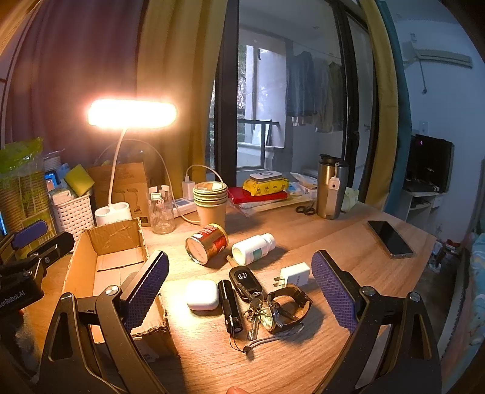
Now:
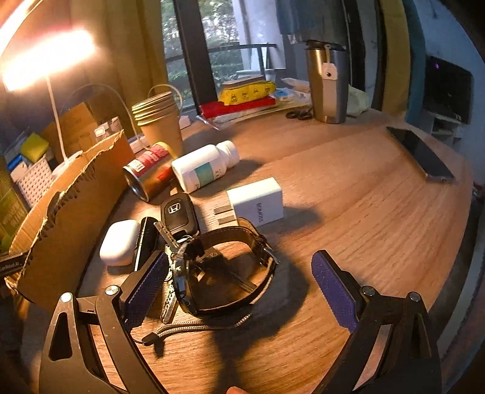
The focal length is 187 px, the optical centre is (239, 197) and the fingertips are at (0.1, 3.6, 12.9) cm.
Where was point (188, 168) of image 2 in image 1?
[249, 251]
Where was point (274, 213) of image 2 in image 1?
[303, 281]
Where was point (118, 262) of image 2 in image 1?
[209, 307]
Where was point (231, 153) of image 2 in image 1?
[272, 243]
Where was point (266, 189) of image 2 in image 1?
[302, 269]
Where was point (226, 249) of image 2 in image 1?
[279, 300]
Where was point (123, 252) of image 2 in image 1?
[214, 301]
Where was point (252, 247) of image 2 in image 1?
[295, 298]
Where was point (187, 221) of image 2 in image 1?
[255, 284]
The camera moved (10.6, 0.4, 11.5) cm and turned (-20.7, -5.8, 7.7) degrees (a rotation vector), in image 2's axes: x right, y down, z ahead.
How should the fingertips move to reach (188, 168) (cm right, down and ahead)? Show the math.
In image 1: (249, 251)
Lens distortion: small
Corrected for the turn = (249, 251) rotated by (20.7, 5.8, -7.7) degrees = (270, 179)
Disparity in x = 270 - 188 = 82 px
Pixels from centre = 270 - 239 = 31 px
Depth = (focal length · move right - pixels from centre · move ahead) / disparity = (187 · 10.6 - 31 · 11.5) / 82 = (1982.2 - 356.5) / 82 = 1625.7 / 82 = 19.8 cm
Right of the camera ≈ -5.6 cm
Down from the camera ≈ -3.2 cm
From the fingertips = (right, down, depth) - fingertips = (-5.6, -3.2, 19.8) - (0.1, 3.6, 12.9) = (-5.7, -6.8, 6.9) cm
Would closing now pinch that exact spot? no
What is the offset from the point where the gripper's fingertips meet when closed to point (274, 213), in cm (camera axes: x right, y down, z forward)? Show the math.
In image 1: (303, 281)
Lens distortion: too large to triangulate
Depth ≈ 15.4 cm
Right of the camera = (x - centre x) · depth / focal length = (274 - 239) · 15.4 / 187 = 2.9 cm
Down from the camera = (y - centre y) · depth / focal length = (213 - 197) · 15.4 / 187 = 1.3 cm
From the fingertips = (right, down, depth) - fingertips = (2.9, 1.3, 15.4) - (0.1, 3.6, 12.9) = (2.8, -2.3, 2.5) cm
Would closing now pinch that exact spot? no
